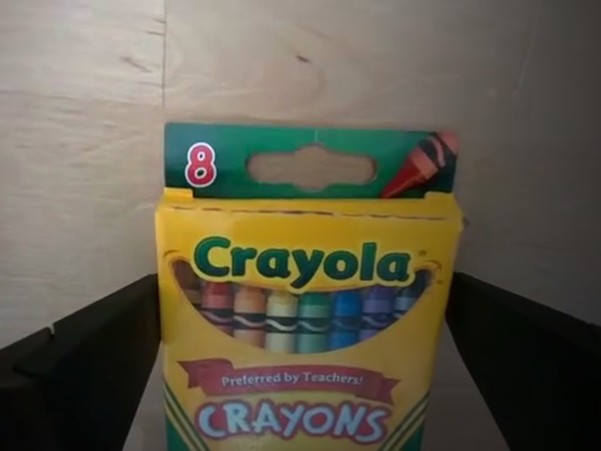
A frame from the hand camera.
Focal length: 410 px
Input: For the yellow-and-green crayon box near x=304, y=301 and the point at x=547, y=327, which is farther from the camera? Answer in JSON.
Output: {"answer": "yellow-and-green crayon box near x=304, y=301"}
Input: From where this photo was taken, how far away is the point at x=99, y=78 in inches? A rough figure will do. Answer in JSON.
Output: {"answer_in": 3}
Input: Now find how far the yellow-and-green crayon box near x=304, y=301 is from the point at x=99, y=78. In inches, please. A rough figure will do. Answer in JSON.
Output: {"answer_in": 3}
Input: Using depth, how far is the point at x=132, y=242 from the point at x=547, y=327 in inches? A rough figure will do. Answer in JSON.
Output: {"answer_in": 4}
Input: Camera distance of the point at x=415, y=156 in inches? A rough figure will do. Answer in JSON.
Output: {"answer_in": 4}
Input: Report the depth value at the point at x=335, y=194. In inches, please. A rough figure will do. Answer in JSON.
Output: {"answer_in": 4}
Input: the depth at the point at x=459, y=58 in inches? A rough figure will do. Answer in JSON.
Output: {"answer_in": 4}
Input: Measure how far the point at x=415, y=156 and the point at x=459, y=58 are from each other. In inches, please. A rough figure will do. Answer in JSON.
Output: {"answer_in": 1}
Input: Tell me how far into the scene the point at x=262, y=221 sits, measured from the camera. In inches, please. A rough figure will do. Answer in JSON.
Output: {"answer_in": 4}
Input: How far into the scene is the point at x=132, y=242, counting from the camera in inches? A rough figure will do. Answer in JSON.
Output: {"answer_in": 4}
